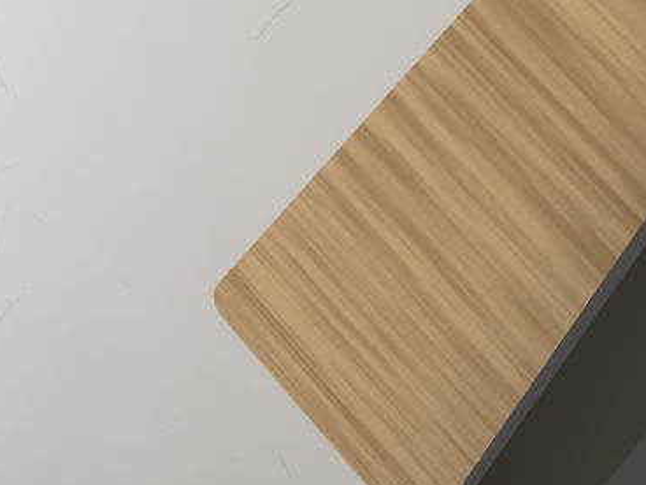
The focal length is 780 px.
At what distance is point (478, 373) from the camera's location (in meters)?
0.293

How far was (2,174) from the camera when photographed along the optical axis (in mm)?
386

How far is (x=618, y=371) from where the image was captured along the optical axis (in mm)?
263

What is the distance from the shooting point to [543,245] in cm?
26.7

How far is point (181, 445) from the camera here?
0.380 meters

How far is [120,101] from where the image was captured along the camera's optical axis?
339 millimetres

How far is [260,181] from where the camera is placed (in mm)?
316

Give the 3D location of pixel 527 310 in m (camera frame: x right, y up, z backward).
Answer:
(0.074, -0.024, -0.276)

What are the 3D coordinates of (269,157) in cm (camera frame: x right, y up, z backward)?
(-2.1, 3.4, -31.1)

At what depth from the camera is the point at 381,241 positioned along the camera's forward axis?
297 mm

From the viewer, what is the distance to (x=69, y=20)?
0.340 m

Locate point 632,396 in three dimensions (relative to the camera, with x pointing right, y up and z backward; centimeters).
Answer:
(10.7, -5.3, -26.4)
